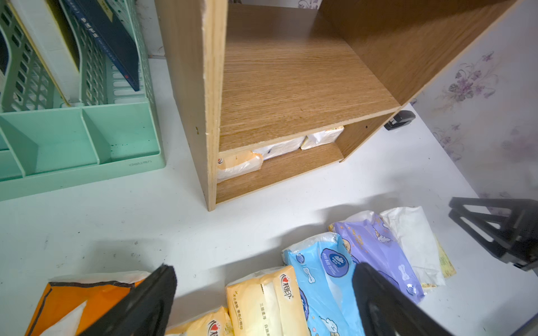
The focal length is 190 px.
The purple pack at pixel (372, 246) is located 11.5 inches from the end effector's fingertips.
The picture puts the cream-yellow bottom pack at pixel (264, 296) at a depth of 9.6 inches.
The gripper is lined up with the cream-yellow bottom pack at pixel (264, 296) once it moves 0.1 inches left and 6.4 inches down.
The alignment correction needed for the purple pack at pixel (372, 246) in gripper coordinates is 7.0 inches right and 6.6 inches down.
